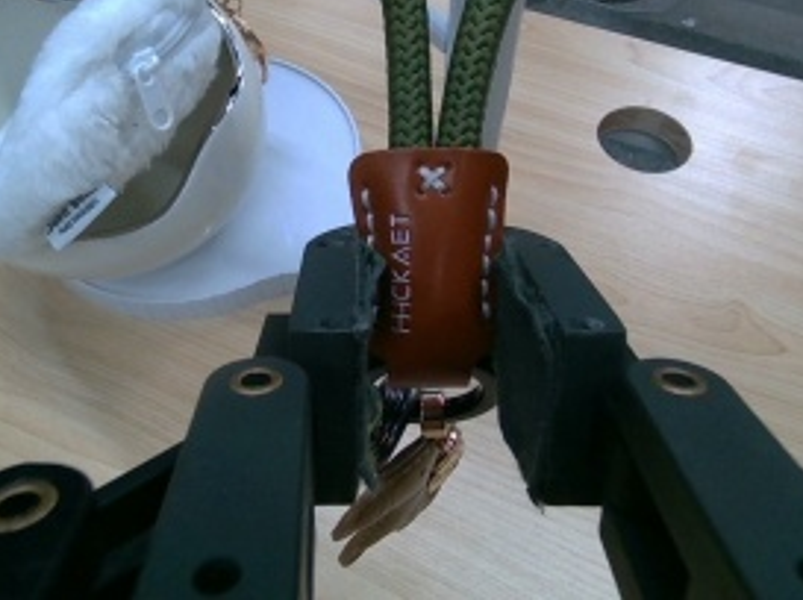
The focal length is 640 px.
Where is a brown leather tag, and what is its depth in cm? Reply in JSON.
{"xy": [425, 192], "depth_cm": 8.9}
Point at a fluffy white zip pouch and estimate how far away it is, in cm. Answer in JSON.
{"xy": [122, 75], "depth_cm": 19.2}
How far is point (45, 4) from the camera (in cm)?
25.6
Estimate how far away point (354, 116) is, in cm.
36.0
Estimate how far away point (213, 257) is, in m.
0.29
